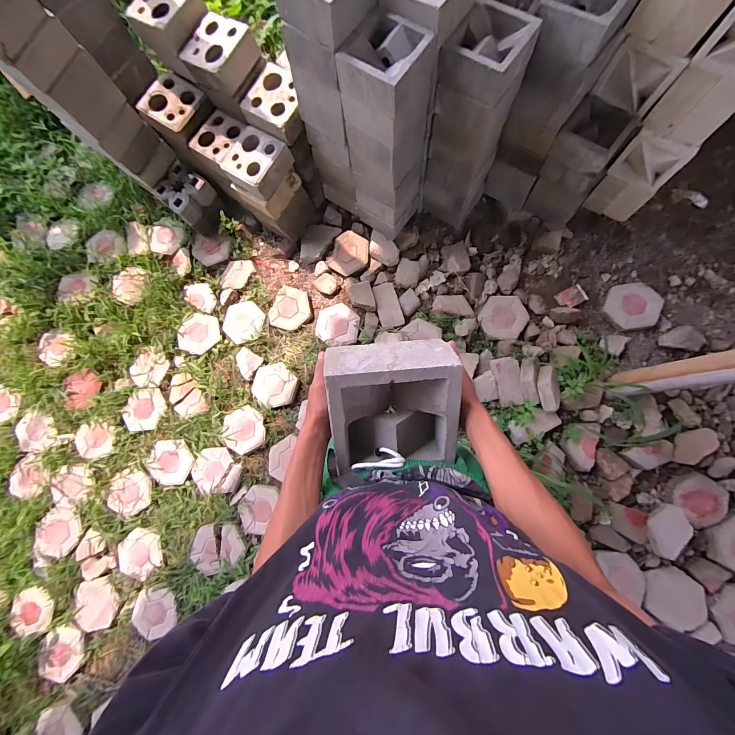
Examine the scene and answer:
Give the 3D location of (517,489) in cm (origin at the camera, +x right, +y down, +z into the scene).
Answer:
(20.4, 16.6, 44.3)

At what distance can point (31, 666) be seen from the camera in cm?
128.8

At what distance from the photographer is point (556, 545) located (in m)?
0.382

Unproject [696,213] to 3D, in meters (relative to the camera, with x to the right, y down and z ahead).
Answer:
(1.497, -0.702, 1.479)

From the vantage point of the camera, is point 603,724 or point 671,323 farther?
point 671,323

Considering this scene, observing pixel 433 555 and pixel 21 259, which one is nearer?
pixel 433 555

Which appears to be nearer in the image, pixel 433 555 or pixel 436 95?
pixel 433 555

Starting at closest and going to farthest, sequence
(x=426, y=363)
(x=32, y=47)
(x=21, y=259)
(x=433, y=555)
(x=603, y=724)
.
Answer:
1. (x=603, y=724)
2. (x=433, y=555)
3. (x=426, y=363)
4. (x=32, y=47)
5. (x=21, y=259)

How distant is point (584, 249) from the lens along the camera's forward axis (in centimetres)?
149.8

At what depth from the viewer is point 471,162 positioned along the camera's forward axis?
3.848ft

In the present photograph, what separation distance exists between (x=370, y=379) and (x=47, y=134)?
91.80 inches

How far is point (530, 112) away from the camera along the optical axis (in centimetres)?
109.3

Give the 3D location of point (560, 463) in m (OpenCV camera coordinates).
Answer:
(0.801, 0.397, 1.352)

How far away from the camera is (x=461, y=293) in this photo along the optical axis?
1525 mm

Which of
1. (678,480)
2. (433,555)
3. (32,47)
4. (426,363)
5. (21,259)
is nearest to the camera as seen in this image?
(433,555)

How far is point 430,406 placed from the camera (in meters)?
0.515

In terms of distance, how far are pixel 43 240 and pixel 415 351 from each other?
2.137m

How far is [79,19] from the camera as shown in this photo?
1152 mm

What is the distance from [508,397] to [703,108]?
111.2 cm

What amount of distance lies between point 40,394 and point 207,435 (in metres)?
0.794

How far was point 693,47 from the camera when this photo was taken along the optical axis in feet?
2.982

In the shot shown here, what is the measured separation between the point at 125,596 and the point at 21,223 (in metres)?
1.843

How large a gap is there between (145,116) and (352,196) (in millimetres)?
839
